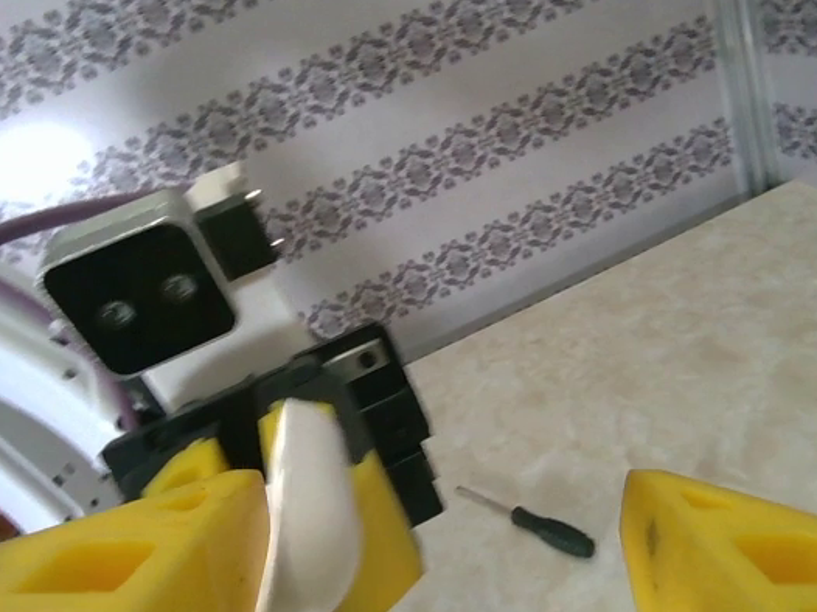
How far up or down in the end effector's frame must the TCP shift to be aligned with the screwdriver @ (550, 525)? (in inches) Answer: down by 12.3
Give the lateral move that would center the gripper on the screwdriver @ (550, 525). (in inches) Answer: right by 3.4
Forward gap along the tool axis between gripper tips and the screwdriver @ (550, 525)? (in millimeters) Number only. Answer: 271
